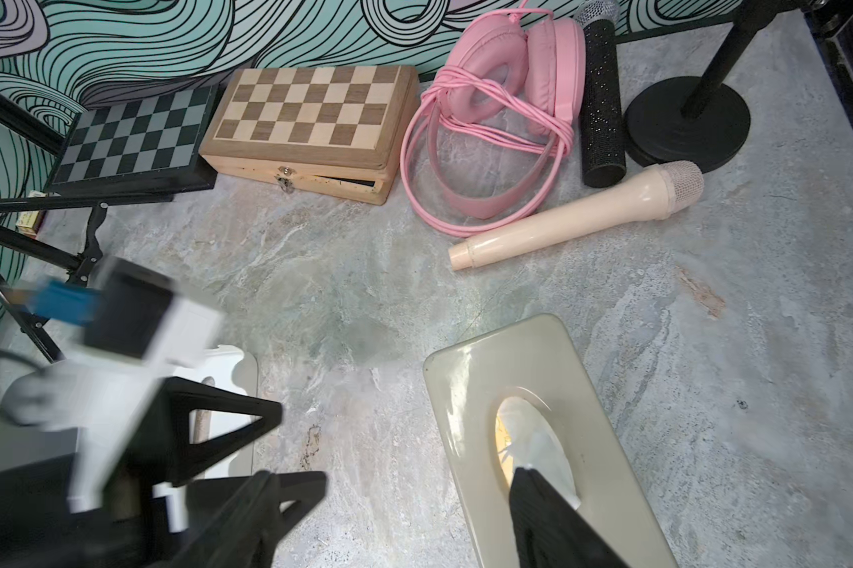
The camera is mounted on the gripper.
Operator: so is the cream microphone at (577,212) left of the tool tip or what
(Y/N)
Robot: N
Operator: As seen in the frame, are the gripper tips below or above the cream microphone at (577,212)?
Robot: below
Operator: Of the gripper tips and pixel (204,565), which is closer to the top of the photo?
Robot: the gripper tips
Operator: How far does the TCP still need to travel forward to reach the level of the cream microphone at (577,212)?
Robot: 270 mm
